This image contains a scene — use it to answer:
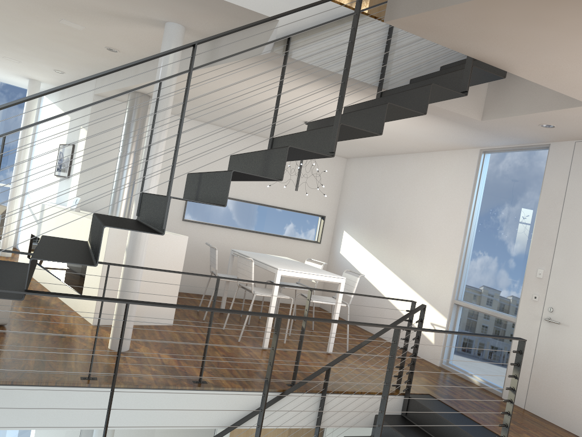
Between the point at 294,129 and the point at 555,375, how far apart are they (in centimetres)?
358

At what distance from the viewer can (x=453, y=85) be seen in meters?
2.86

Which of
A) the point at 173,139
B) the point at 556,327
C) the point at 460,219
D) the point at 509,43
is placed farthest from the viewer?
the point at 173,139

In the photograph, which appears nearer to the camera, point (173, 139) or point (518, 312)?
point (518, 312)

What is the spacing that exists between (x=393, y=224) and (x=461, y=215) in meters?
1.13

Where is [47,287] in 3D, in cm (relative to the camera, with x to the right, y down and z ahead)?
(-255, 58, 528)

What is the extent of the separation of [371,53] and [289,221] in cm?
383

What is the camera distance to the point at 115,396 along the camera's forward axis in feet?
9.93

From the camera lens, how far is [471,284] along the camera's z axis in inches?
192

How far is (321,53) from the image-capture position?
132 inches

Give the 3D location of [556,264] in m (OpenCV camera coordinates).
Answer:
(2.11, 0.26, 4.01)

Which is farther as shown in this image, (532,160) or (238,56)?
(532,160)

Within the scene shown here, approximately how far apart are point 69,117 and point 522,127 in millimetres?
5373

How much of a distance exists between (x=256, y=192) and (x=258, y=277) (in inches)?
46.4

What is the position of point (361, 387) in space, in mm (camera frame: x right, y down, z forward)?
(536, 1191, 3850)

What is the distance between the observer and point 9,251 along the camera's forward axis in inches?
110

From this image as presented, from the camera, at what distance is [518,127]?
3951 millimetres

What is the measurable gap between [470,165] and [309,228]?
2.78 metres

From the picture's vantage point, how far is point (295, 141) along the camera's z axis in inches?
114

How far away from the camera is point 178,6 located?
3.30 meters

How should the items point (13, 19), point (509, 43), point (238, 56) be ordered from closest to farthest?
point (509, 43) < point (238, 56) < point (13, 19)

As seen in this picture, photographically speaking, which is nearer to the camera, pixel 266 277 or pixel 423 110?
pixel 423 110

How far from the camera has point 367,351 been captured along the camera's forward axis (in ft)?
16.8
